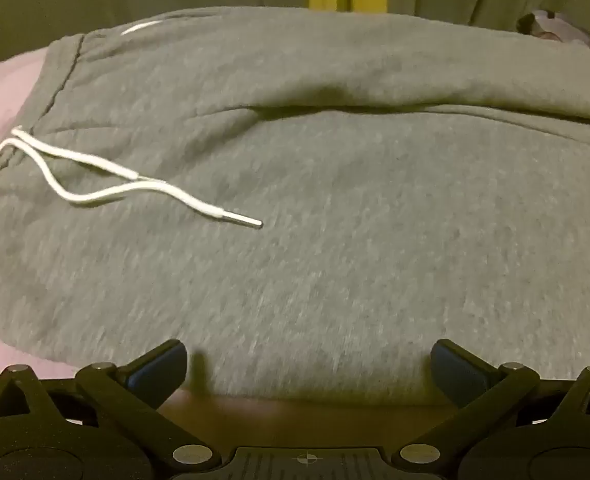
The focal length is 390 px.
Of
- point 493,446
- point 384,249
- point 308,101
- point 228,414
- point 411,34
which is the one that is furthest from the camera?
point 411,34

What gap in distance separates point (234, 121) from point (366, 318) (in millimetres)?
152

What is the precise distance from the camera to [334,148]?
0.745ft

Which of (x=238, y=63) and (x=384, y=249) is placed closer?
(x=384, y=249)

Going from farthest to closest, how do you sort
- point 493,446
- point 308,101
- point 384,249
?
point 308,101 → point 384,249 → point 493,446

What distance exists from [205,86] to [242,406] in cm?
21.8

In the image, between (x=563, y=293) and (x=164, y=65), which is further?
(x=164, y=65)

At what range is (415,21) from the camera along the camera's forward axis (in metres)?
0.315

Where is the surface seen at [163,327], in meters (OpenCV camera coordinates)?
(-0.061, 0.040, 0.170)

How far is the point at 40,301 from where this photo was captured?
7.05 inches

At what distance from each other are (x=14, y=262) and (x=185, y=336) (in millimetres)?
130

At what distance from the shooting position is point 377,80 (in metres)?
0.256

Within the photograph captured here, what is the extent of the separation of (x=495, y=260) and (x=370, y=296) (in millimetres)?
70

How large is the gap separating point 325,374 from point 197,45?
0.294m

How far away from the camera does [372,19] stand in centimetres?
32.6

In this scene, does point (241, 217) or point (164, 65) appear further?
point (164, 65)

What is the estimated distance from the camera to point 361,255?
0.612 ft

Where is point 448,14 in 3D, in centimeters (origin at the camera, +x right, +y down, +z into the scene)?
(49.4, -75.6, 106.4)

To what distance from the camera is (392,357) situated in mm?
157

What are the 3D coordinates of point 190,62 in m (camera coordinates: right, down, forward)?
(-0.087, -0.145, 0.289)

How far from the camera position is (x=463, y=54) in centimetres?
29.6

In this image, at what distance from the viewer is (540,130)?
0.249 meters

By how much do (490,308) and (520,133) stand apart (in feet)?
0.484
